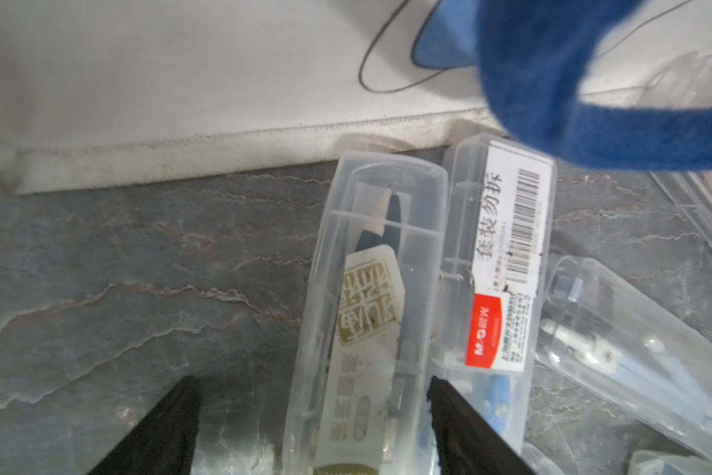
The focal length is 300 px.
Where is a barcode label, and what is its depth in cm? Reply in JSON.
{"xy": [515, 209], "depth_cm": 10.7}
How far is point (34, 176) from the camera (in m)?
0.084
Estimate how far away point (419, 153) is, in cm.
11.5
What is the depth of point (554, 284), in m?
0.123
